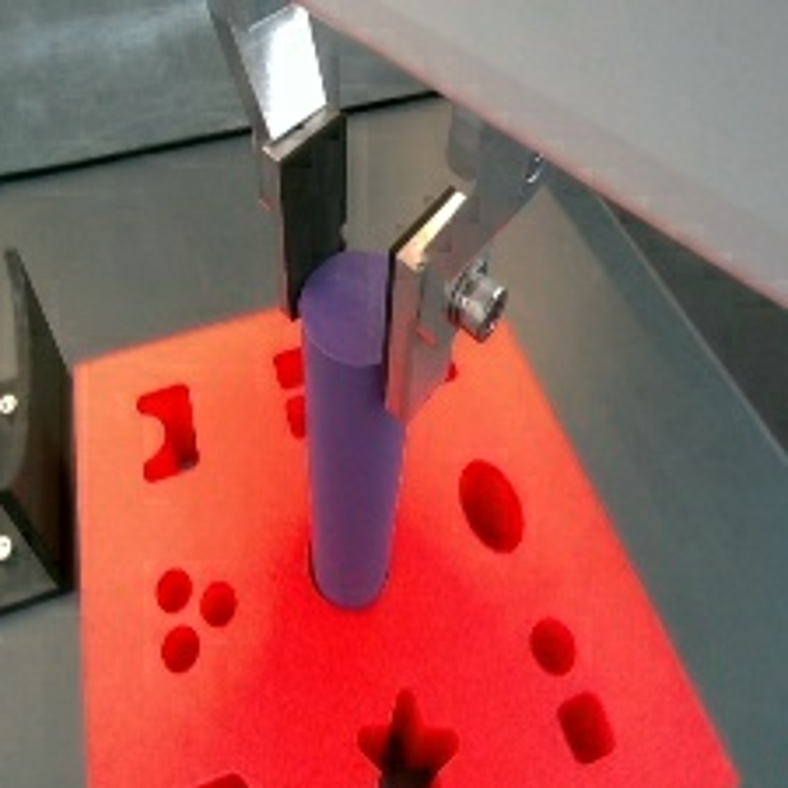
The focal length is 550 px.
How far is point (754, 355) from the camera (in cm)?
33.3
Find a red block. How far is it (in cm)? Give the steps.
Pixel: (513, 660)
Edges: (86, 612), (646, 596)
Size in pixels = sqrt((646 - 86)^2 + (612 - 596)^2) = 560 px
True size ≈ 23.6 cm
Depth = focal length * true size / size in pixels = 550 * 23.6 / 560 = 23.2 cm
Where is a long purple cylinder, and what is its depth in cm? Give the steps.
Pixel: (355, 446)
Edges: (311, 432), (402, 428)
Size in pixels = sqrt((402 - 311)^2 + (432 - 428)^2) = 91 px
True size ≈ 2.8 cm
Depth = focal length * true size / size in pixels = 550 * 2.8 / 91 = 16.9 cm
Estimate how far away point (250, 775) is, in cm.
19.9
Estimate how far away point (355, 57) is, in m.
0.477
